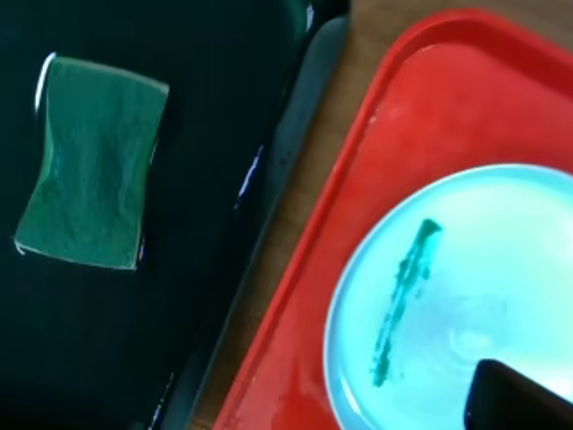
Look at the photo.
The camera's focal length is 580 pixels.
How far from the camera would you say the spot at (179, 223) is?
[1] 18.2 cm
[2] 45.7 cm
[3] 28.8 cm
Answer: 3
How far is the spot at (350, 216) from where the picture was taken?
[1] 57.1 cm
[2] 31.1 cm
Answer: 2
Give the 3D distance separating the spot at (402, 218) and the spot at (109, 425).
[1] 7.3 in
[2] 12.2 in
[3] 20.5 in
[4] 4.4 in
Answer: 1
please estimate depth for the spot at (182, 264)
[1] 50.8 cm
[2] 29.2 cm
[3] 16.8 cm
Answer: 2
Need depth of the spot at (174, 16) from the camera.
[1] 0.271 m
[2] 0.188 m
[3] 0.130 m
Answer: 1
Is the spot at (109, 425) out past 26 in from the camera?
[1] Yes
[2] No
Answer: 2
